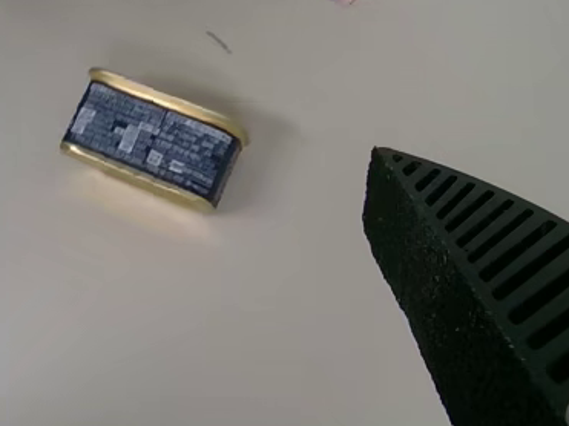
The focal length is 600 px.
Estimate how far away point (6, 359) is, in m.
0.36
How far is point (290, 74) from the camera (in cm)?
39.6
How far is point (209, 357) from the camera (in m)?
0.35
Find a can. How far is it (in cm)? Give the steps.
Location: (157, 141)
Endpoints: (78, 109), (230, 171)
Apparent size = √((230 - 78)² + (171 - 109)²) = 164 px
True size ≈ 9.3 cm
Distance from the camera = focal length · true size / apparent size = 600 · 9.3 / 164 = 34.0 cm
